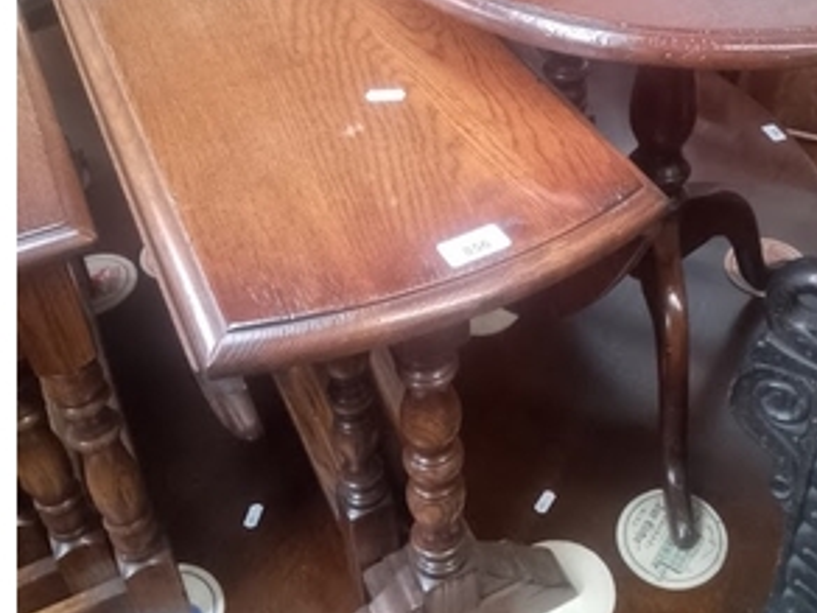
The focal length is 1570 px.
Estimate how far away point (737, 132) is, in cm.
190.5
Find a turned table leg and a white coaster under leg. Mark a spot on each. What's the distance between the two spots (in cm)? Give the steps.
Turned table leg: at (664, 258), depth ≈ 137.8 cm
White coaster under leg: at (580, 606), depth ≈ 131.7 cm
Difference across the image ≈ 29.8 cm
Depth difference = 137.8 − 131.7 = 6.1 cm
Distance = √(difference across the image² + depth difference²) = √(29.8² + 6.1²) = 30.4 cm
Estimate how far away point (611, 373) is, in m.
1.563
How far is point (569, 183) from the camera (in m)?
1.077
